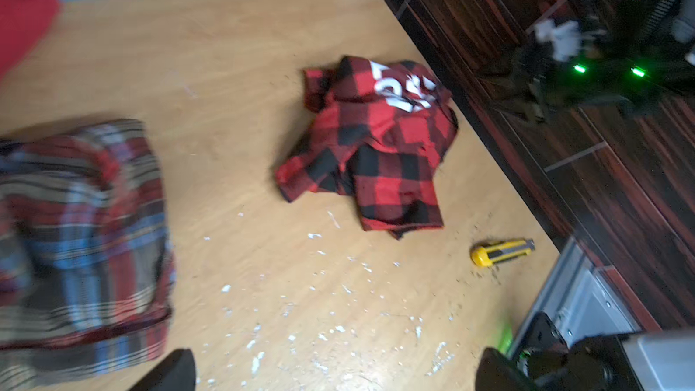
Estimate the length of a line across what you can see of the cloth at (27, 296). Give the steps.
Actual size ~ 20.4 cm
Endpoints: (5, 139), (40, 384)
Apparent size = sqrt((40 - 5)**2 + (384 - 139)**2) = 247 px
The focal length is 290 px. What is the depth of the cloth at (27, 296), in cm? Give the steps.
Depth = focal length * actual size / apparent size = 290 * 20.4 / 247 = 24.0 cm
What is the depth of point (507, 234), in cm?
53.3
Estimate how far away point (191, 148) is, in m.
0.356
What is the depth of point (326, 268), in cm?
37.5
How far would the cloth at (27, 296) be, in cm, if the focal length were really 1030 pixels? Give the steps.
Depth = focal length * actual size / apparent size = 1030 * 20.4 / 247 = 85.1 cm
